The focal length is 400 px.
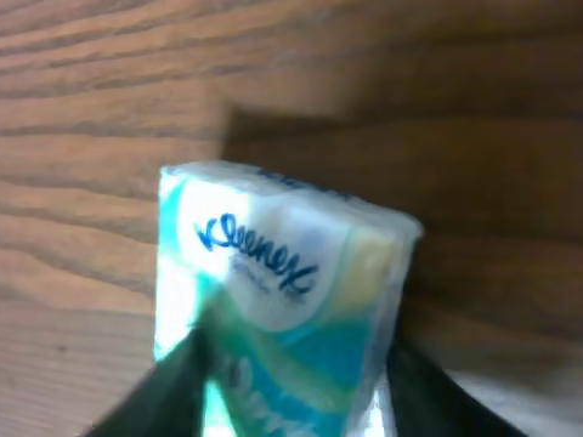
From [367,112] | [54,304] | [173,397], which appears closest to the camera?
[173,397]

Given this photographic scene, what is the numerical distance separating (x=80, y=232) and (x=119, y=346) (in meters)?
0.041

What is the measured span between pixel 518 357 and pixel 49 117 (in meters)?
0.148

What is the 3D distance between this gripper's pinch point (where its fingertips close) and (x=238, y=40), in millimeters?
80

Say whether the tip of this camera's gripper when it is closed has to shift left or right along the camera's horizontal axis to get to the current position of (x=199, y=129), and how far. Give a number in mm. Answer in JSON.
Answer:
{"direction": "left", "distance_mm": 23}

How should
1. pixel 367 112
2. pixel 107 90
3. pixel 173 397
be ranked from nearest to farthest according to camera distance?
pixel 173 397 < pixel 367 112 < pixel 107 90

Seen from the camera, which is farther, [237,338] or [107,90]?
[107,90]

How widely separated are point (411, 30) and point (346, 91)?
0.71 inches

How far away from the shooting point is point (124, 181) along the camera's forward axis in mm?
118

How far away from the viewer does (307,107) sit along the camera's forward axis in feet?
0.310

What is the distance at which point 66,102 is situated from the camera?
120 millimetres

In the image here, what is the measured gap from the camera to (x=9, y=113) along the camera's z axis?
0.425 feet

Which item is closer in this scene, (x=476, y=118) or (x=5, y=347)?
(x=476, y=118)

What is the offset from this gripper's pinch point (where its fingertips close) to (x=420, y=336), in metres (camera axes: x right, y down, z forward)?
(0.033, -0.006, 0.000)

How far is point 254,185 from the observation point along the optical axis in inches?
3.29

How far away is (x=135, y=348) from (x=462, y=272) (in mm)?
104

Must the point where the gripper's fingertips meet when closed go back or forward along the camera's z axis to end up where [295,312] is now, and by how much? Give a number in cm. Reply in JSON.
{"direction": "back", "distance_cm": 1.9}

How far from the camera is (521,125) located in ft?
0.263

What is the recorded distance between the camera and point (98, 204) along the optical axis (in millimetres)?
123

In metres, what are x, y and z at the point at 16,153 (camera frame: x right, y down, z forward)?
(-0.094, -0.022, 0.132)

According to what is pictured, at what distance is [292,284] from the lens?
75mm

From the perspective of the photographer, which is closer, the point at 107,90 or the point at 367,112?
the point at 367,112

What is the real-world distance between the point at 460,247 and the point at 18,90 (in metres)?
0.141

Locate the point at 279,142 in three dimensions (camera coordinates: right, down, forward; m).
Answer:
(-0.003, -0.019, 0.099)

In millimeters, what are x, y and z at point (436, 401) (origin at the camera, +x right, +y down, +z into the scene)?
(23, 29, 62)

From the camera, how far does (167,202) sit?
0.087 meters

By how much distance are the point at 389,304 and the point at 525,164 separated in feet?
0.133
